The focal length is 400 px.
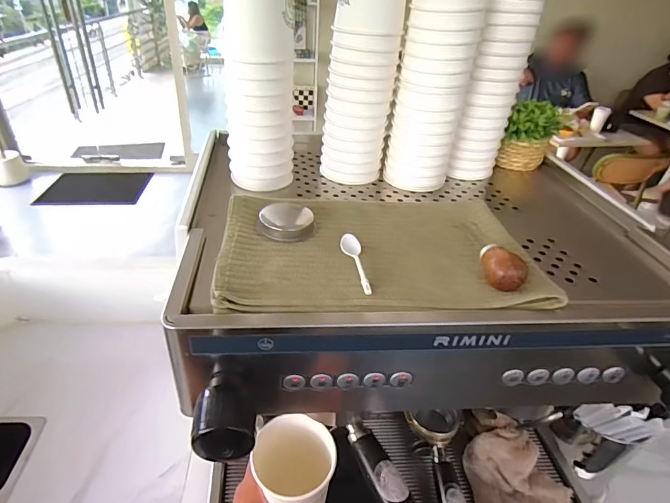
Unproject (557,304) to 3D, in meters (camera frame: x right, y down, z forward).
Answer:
(0.186, 0.044, 0.362)

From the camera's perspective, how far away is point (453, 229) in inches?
18.30

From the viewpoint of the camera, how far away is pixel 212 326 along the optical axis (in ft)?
1.031

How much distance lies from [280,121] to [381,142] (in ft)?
0.488

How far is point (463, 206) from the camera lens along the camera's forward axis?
50.5 cm

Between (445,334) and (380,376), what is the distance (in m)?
0.070

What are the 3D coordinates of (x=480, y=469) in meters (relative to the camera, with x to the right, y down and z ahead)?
(0.197, 0.298, 0.578)

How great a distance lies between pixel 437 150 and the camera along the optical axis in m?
0.555

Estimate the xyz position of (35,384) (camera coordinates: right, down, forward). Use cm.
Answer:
(-58.7, 26.0, 73.4)

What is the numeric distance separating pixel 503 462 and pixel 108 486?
23.52 inches

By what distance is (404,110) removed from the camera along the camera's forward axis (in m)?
0.540

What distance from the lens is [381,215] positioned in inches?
18.89

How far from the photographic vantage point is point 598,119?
97.65 inches

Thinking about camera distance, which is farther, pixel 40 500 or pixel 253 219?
pixel 40 500

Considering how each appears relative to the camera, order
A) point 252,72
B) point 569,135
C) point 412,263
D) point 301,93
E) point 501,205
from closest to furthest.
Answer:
point 412,263 → point 252,72 → point 501,205 → point 301,93 → point 569,135

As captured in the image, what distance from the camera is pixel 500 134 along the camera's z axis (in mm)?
592

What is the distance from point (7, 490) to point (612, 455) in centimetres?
90.8

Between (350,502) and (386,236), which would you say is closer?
(386,236)

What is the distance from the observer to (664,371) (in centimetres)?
40.5

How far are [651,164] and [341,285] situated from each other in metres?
2.587

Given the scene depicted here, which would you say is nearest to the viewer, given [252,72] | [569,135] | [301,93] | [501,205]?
[252,72]

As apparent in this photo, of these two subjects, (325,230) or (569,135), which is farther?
(569,135)

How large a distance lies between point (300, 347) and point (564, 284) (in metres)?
0.270
